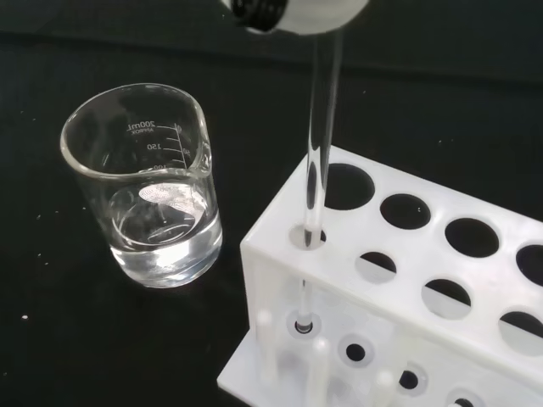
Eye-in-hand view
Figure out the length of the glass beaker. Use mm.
114 mm.

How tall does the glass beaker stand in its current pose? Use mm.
98 mm.

